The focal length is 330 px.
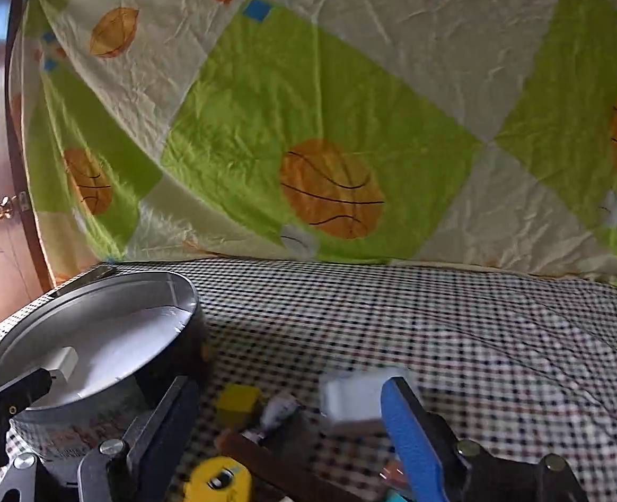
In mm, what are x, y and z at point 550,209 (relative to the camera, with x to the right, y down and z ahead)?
(376, -79, 403)

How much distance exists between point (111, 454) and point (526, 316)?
0.444 metres

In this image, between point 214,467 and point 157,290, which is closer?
point 214,467

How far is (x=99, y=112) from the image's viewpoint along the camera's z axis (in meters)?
0.531

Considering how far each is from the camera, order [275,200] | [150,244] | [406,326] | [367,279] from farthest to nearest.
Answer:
[150,244]
[275,200]
[367,279]
[406,326]

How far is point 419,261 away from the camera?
0.506 metres

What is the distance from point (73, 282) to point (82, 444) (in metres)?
0.520

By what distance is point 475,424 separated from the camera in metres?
0.211

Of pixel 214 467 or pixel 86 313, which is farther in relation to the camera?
pixel 86 313

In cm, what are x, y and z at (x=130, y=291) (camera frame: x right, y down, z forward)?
(-24.7, 5.0, 40.4)

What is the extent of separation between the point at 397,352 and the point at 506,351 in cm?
12.7

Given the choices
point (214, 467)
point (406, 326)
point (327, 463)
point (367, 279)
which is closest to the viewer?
point (214, 467)

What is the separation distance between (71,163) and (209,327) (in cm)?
52.3

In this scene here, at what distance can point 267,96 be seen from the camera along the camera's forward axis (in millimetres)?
452

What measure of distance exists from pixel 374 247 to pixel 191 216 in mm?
334

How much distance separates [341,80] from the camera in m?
0.424

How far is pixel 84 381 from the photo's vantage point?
0.879 ft

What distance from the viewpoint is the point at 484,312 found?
14.64 inches

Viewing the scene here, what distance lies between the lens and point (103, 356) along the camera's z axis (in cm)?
31.2

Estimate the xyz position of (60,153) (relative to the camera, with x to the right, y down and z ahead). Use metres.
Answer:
(-0.558, -0.250, 0.565)

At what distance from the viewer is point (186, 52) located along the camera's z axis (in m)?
0.447

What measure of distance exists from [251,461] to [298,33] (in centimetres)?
51.5

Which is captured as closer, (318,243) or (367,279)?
(367,279)
